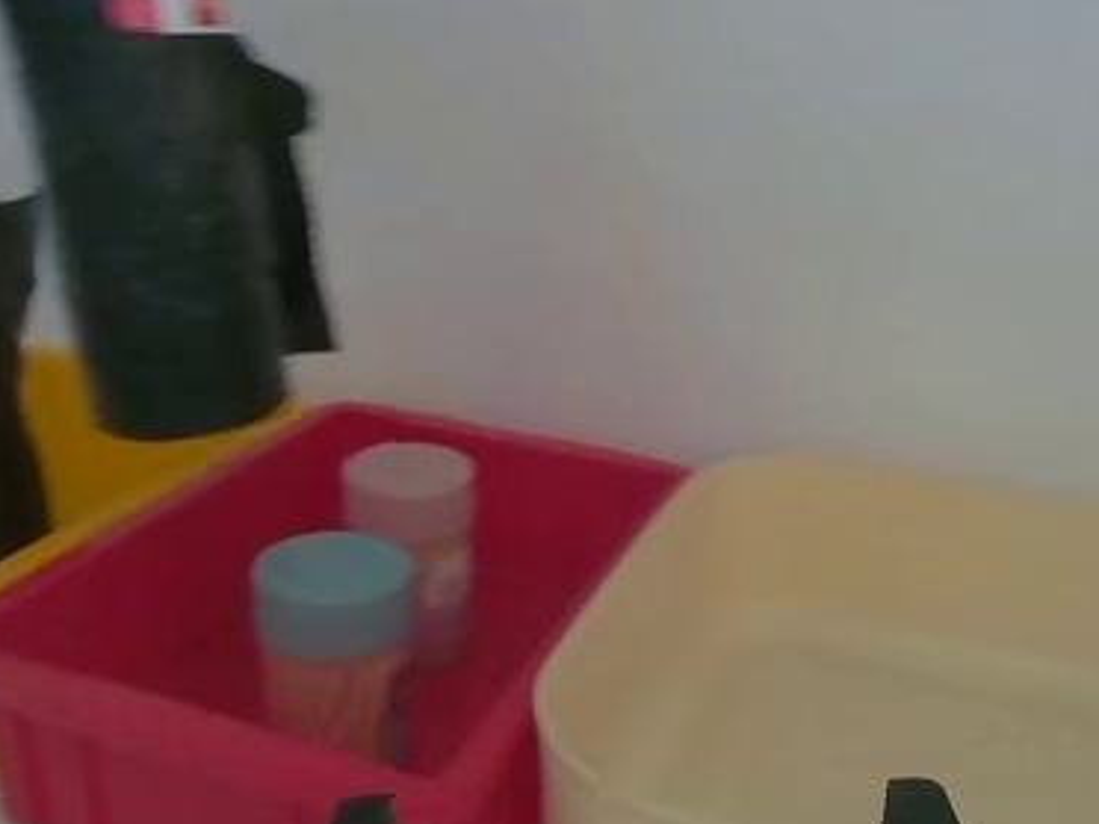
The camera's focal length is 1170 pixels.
Input: how wide the grey-blue lid is?
Output: Roughly 5cm.
